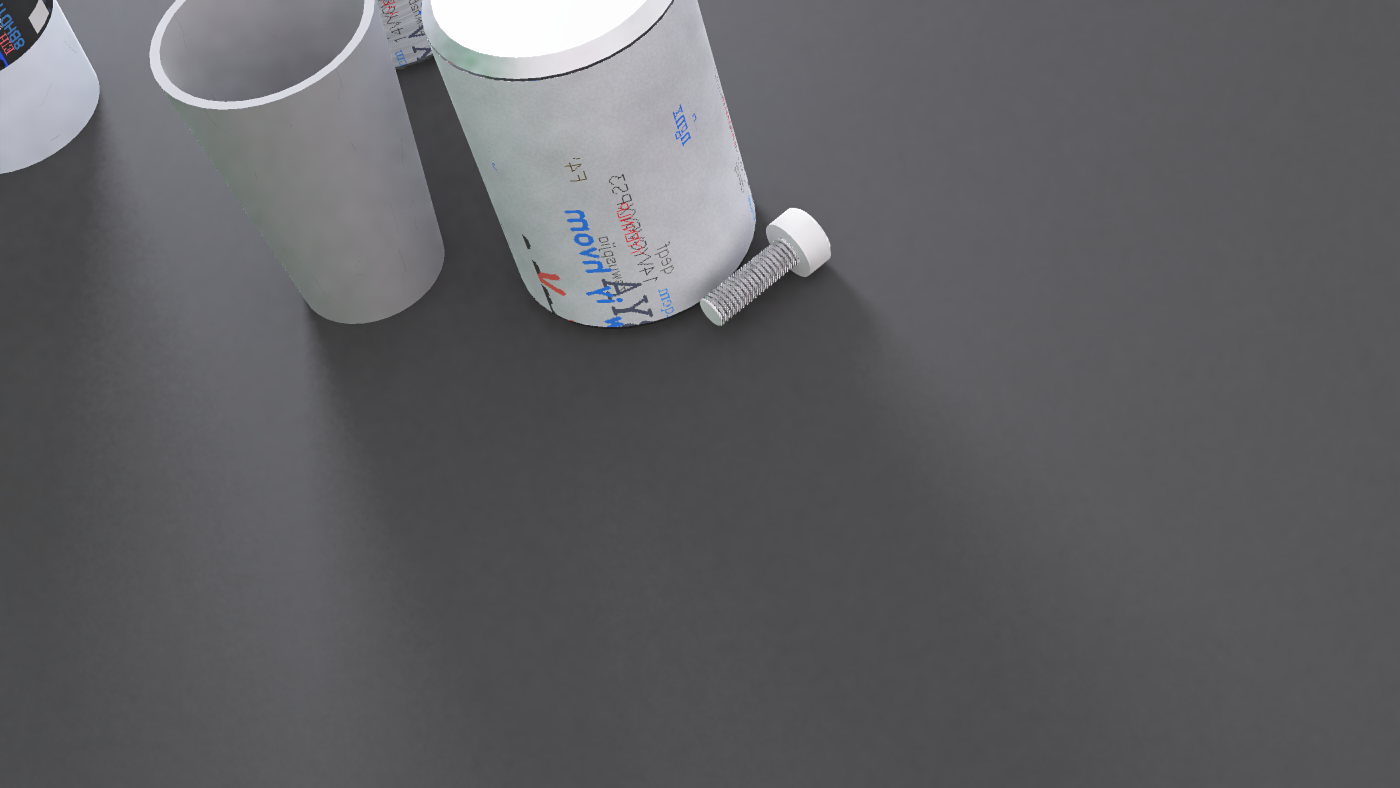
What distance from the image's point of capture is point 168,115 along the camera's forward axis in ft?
2.76

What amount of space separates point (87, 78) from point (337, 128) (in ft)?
0.63

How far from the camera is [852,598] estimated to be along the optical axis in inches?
25.82

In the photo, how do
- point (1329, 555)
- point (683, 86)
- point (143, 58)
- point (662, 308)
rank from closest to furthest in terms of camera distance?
point (1329, 555)
point (683, 86)
point (662, 308)
point (143, 58)

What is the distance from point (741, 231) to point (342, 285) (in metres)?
0.12

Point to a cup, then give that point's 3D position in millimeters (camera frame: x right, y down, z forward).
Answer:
(309, 143), at (-109, -70, 692)

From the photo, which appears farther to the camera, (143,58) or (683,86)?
(143,58)

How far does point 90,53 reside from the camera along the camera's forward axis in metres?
0.87

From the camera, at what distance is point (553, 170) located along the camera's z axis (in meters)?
0.68

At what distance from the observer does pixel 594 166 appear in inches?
26.69

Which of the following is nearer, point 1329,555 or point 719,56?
point 1329,555

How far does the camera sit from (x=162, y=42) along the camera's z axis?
0.70m

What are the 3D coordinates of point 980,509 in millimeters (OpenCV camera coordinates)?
(75, 31, 665)

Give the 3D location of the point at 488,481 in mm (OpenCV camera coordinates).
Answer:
(-60, 25, 708)

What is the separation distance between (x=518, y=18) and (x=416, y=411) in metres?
0.13

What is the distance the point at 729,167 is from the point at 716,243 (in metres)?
0.02

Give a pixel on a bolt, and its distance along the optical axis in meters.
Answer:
[782, 254], 0.723 meters

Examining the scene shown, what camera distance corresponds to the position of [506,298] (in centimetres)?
75.3

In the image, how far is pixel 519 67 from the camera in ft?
2.14
